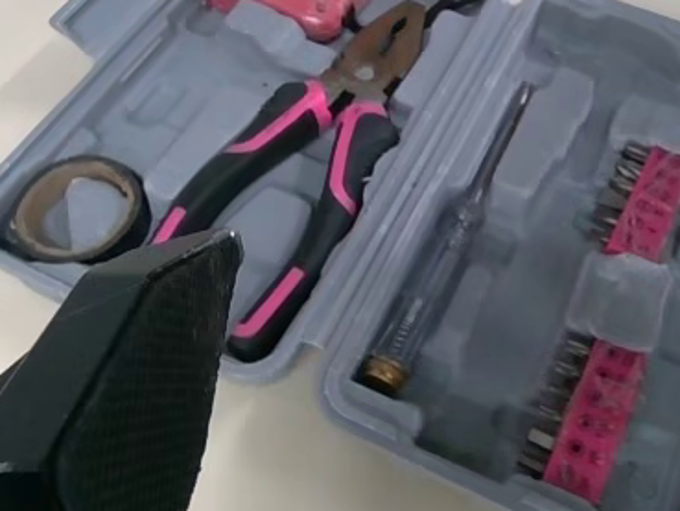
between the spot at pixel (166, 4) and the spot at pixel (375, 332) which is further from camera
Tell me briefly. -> The more distant is the spot at pixel (166, 4).
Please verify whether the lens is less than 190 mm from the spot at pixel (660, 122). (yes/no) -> No
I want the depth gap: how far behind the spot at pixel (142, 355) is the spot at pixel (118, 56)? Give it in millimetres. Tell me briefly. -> It's 204 mm farther away.
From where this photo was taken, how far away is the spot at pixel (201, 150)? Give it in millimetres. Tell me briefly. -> I'd say 264 mm.
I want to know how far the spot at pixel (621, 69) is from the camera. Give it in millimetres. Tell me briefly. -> Estimated at 275 mm.
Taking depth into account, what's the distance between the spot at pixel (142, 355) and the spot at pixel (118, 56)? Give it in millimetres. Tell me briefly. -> I'd say 230 mm.
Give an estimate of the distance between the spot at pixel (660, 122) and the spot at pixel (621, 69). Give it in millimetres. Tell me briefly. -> Approximately 35 mm.
